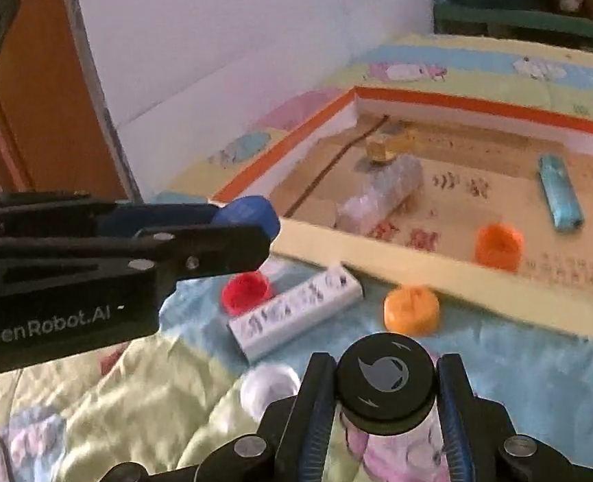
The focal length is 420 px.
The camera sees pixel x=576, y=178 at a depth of 28.5 cm.
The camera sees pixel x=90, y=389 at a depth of 22.8 cm.
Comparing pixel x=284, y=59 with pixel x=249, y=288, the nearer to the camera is pixel x=249, y=288.
